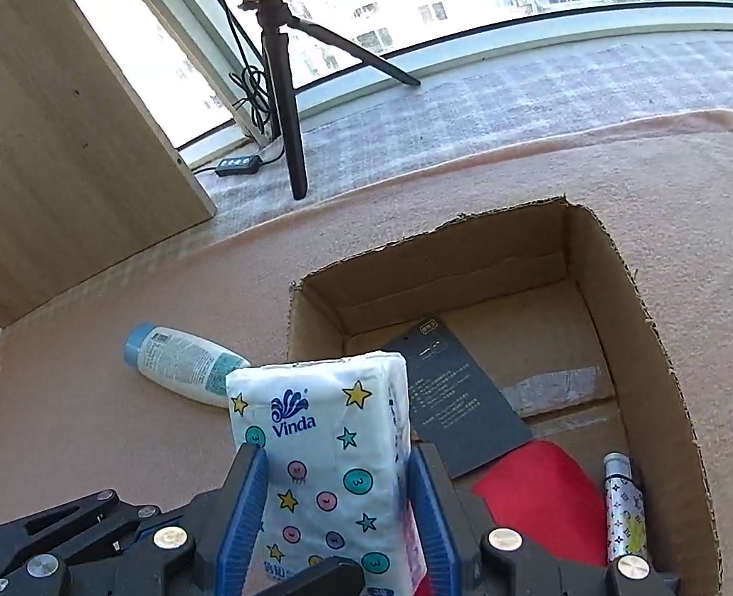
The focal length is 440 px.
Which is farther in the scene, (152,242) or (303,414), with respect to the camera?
(152,242)

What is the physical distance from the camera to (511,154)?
13.14 inches

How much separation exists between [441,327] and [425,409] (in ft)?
0.173

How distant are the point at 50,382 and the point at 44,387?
0.016 m

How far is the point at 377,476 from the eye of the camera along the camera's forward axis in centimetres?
10.6

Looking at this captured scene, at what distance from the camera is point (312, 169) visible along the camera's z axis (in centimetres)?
43.2

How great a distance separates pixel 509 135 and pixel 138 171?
37.2 cm

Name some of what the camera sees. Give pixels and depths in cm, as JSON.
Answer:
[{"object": "dark card", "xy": [459, 400], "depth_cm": 23.2}, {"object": "patterned tube", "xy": [624, 507], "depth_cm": 14.9}]

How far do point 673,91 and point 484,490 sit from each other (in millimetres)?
408

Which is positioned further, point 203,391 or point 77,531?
point 203,391

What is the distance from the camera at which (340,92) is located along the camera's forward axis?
1.596ft

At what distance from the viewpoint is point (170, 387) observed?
311 mm

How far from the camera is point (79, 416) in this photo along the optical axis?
37.1cm

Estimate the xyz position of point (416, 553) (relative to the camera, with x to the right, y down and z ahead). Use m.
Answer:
(0.016, 0.073, 0.111)

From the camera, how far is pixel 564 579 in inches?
2.54

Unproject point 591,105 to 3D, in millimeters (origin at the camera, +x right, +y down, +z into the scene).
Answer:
(208, -181, 341)

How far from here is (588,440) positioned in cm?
19.6

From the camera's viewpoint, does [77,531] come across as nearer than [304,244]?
Yes
